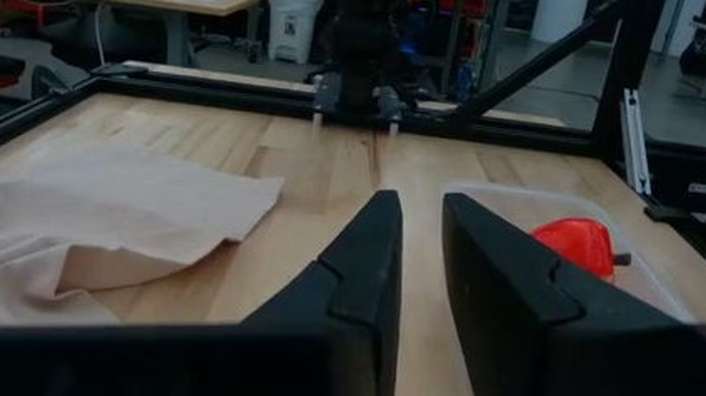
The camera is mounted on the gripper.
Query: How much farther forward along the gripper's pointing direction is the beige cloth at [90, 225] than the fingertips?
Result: 11 inches
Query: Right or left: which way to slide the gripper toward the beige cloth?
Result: left
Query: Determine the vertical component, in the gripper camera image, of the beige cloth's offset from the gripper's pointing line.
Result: down by 6 inches
